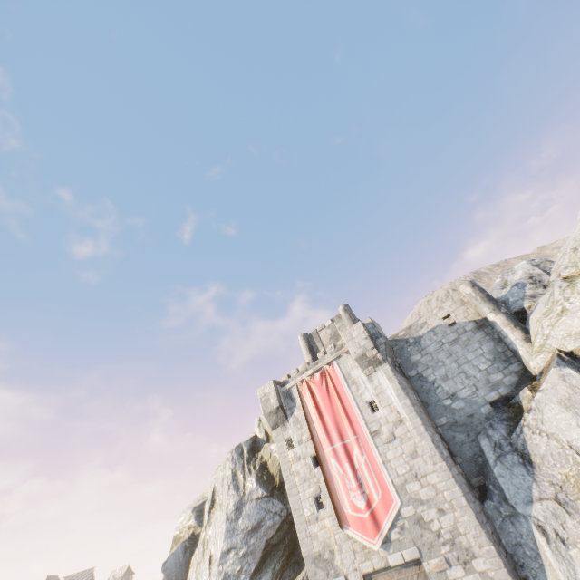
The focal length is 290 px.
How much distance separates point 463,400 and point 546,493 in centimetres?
500

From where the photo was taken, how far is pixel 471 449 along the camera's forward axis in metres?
15.2

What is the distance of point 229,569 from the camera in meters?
17.2

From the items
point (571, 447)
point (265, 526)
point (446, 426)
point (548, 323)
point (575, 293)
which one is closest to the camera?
point (571, 447)

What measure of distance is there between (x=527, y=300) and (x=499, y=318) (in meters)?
1.89

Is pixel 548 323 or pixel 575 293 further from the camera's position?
pixel 548 323

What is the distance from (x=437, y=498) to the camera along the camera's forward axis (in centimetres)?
1293

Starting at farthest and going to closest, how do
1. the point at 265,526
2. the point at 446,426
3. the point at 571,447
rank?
the point at 265,526 > the point at 446,426 > the point at 571,447

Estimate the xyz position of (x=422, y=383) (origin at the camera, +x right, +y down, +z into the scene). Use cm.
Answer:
(813, 575, 1777)

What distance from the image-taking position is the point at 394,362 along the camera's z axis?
17.7m

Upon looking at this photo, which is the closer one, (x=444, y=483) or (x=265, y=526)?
(x=444, y=483)

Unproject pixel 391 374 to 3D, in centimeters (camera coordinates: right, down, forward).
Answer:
(561, 471, 1611)

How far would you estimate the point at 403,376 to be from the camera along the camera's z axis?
17.8 meters

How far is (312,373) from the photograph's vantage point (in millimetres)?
19203

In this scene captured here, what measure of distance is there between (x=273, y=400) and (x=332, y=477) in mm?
5827

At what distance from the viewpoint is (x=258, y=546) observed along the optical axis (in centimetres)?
1755

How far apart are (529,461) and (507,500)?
1968 mm

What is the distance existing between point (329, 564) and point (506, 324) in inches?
607

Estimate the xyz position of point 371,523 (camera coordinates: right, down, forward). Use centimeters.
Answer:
(387, 1114, 1384)

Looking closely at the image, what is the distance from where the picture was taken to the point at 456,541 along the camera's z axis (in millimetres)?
12039

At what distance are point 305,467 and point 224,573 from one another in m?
7.98

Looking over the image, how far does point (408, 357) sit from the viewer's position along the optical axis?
61.9ft

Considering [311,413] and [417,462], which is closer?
[417,462]
